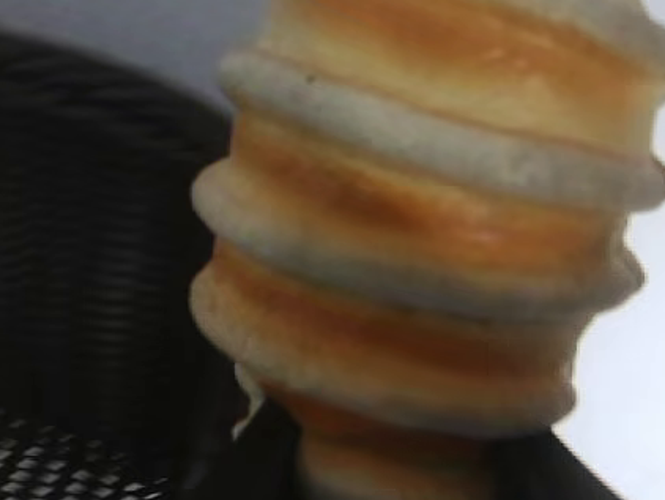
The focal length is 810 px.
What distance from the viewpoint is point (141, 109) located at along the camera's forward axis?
274 mm

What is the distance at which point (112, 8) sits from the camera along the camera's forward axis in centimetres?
27.1

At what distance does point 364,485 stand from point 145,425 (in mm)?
212

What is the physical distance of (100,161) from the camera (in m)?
0.279

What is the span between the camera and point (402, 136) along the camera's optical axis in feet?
0.282

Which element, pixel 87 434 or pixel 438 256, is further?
pixel 87 434

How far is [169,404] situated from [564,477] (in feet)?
0.709

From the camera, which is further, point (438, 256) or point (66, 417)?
point (66, 417)

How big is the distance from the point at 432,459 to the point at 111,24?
221mm

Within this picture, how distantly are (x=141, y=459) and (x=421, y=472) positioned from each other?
219 mm

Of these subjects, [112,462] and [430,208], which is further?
[112,462]

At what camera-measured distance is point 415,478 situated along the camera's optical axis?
9.3 cm

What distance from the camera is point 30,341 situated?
0.951 ft

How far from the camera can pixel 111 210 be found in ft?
0.925

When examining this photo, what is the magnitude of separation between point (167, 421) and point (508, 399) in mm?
215

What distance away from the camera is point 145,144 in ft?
0.906

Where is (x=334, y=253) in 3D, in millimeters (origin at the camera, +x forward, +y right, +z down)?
(89, 0, 0)

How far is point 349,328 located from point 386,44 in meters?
0.032

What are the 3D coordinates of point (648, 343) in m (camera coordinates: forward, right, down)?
(0.268, 0.106, 0.031)

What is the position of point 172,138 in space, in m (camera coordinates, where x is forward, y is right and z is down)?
(0.275, -0.053, -0.038)

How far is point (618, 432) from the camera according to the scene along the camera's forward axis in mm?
274
